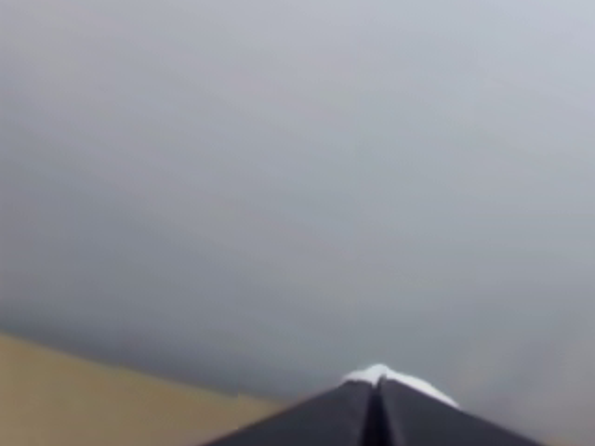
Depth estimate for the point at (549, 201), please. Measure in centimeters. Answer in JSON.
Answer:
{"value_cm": 71.8}
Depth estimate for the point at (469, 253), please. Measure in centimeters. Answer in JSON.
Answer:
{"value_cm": 74.8}
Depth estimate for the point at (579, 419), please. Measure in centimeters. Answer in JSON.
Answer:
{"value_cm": 109.8}
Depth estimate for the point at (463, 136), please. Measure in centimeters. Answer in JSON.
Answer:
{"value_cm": 64.0}
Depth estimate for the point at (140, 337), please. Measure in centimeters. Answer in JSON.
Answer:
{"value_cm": 73.5}
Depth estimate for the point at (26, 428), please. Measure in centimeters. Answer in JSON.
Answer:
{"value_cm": 58.3}
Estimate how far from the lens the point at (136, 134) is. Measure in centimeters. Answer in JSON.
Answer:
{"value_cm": 57.6}
